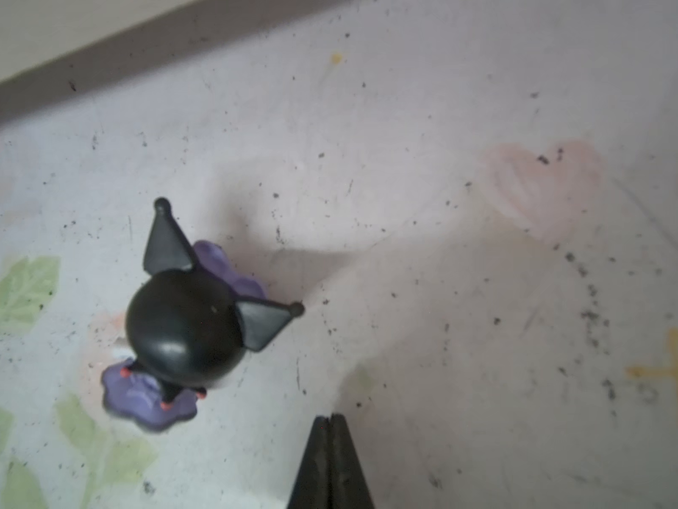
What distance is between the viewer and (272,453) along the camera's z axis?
0.338 feet

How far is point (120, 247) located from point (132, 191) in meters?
0.024

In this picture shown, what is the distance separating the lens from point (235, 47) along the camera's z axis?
0.402ft

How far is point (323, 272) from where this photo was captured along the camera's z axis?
0.352ft

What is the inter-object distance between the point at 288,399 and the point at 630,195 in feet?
0.432

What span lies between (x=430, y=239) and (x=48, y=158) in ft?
0.583

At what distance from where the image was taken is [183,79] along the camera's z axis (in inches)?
4.93

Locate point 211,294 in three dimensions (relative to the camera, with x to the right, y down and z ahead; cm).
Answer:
(-3.9, 1.1, 8.4)

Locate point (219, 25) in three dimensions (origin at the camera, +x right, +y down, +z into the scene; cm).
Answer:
(-5.2, -9.1, 12.5)

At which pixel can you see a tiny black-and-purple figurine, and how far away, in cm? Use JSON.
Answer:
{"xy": [185, 325], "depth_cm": 7.9}

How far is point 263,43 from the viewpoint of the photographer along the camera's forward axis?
12.1 cm

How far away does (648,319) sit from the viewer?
0.298 feet

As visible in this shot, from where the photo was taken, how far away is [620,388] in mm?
90

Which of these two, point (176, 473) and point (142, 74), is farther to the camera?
point (142, 74)

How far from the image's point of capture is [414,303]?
0.333 ft

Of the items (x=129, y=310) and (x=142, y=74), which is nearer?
(x=129, y=310)

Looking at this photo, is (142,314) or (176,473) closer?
(142,314)

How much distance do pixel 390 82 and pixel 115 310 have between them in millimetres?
144
